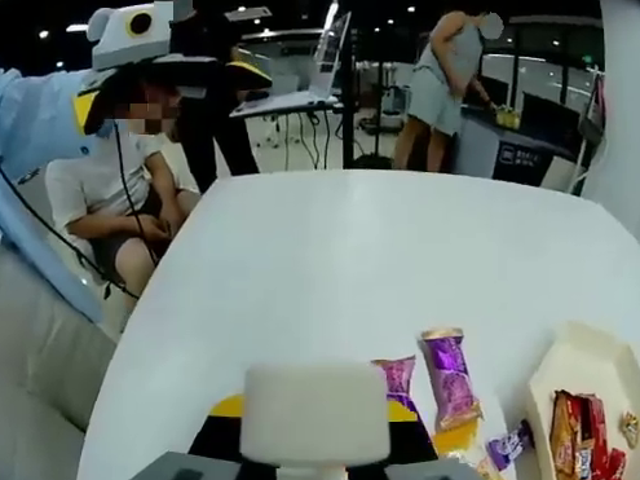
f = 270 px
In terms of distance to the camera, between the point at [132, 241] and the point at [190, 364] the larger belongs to the point at [132, 241].
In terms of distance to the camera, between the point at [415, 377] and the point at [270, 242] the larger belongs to the point at [270, 242].
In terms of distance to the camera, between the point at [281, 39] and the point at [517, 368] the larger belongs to the point at [281, 39].
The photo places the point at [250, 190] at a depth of 48.1 centimeters.
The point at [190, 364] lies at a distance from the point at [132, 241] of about 71.3 centimeters.
